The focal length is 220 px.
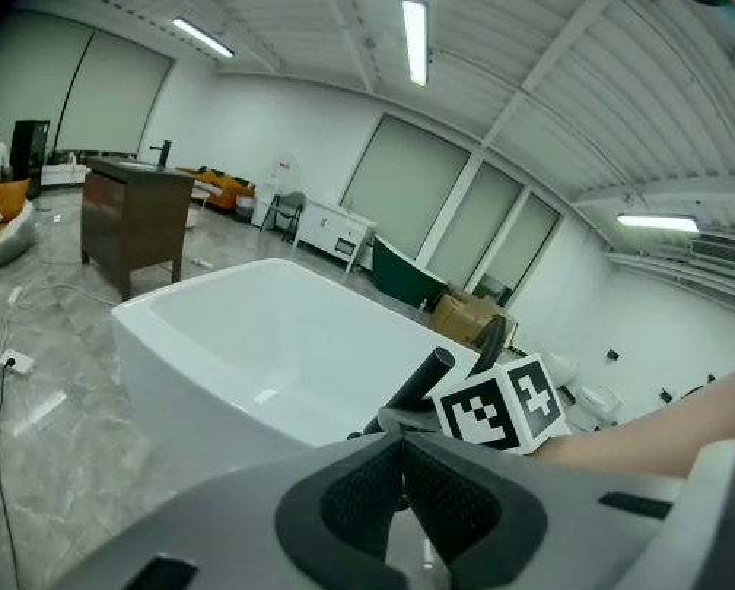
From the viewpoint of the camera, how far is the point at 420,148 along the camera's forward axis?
327.4 centimetres

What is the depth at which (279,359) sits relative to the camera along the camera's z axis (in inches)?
37.35

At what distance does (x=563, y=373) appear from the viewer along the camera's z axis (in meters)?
2.504

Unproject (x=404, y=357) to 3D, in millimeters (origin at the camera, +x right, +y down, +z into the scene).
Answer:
(163, 276, 945)

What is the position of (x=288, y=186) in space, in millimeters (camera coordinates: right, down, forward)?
(-1429, -1932, 3766)

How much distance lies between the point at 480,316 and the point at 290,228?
10.293 feet

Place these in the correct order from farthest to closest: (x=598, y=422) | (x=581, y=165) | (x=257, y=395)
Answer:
(x=581, y=165)
(x=598, y=422)
(x=257, y=395)

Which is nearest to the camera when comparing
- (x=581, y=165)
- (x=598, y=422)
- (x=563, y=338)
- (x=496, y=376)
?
(x=496, y=376)

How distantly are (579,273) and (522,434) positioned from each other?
464.6cm

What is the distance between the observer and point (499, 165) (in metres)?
2.982

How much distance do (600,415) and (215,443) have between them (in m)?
3.574

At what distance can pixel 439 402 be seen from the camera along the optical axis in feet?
0.529

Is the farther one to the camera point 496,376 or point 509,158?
point 509,158

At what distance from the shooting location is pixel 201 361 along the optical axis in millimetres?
359

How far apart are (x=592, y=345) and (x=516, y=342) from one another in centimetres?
140.1

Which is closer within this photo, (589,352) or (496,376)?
(496,376)

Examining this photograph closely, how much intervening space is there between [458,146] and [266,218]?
10.961ft

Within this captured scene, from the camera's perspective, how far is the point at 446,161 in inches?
126.82

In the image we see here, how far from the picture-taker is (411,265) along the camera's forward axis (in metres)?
3.007

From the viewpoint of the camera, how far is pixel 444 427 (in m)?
0.152

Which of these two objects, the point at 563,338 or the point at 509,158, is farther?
the point at 563,338

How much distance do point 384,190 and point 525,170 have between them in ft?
7.440

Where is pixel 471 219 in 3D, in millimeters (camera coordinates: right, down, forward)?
(1681, -1292, 3354)
